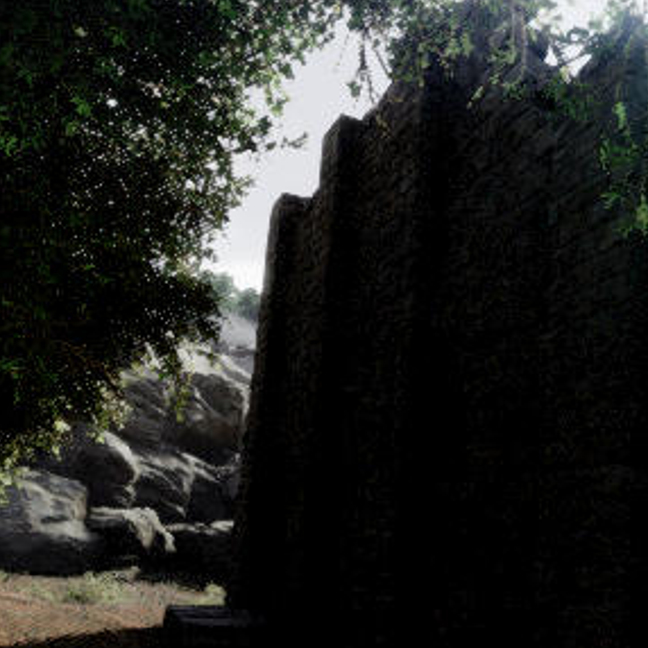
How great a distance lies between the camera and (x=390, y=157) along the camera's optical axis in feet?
47.2

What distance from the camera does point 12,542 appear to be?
23.9 meters

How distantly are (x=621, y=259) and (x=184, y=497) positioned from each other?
2704cm

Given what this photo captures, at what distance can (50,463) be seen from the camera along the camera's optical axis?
2915 cm

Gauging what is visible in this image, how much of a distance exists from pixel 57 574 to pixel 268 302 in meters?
11.6

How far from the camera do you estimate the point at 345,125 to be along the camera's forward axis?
18.0 meters

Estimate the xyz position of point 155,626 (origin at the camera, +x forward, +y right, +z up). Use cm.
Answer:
(1762, -424, -760)

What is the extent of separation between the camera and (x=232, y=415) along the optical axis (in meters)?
37.2

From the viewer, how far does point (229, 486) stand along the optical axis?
33.1 meters

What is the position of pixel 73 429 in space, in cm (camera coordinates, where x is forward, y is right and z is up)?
(3054, -1058, -451)

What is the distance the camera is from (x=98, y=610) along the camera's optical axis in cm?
1878

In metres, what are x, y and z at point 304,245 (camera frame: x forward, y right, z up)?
(20.56, -0.54, 2.12)

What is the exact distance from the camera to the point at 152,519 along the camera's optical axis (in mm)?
27515

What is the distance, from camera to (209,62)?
11.5ft
